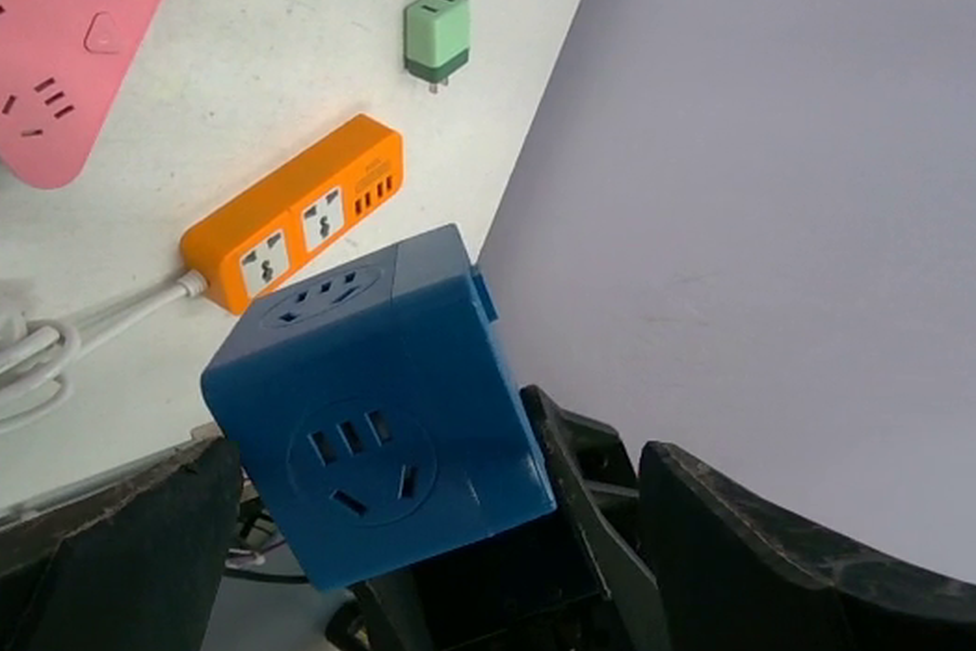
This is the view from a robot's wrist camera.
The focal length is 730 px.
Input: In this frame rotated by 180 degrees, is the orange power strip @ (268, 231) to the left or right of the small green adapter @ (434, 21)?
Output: right
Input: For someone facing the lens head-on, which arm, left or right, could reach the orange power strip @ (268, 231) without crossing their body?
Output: right
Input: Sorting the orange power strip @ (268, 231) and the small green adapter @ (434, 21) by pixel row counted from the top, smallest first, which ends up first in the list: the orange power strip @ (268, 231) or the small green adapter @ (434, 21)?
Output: the small green adapter
